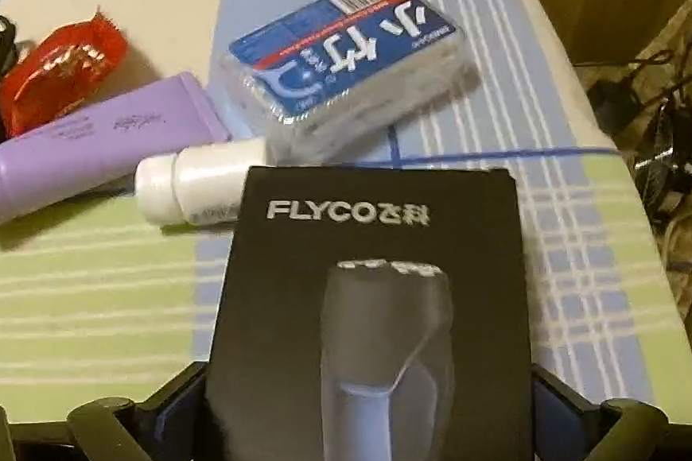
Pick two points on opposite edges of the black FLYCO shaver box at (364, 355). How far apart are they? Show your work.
True span ≈ 7.1 cm
Edge pixels: (211, 355), (530, 355)
Apparent span = 530 − 211 = 319 px
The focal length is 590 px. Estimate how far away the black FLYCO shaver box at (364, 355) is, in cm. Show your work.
Depth = focal length × true span ÷ apparent span = 590 × 7.1 ÷ 319 = 13.1 cm
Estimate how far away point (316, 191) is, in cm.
15.0
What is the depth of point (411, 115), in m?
0.24
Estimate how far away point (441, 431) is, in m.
0.12
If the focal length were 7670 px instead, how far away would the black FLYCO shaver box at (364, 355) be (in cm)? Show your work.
Depth = focal length × true span ÷ apparent span = 7670 × 7.1 ÷ 319 = 170.7 cm
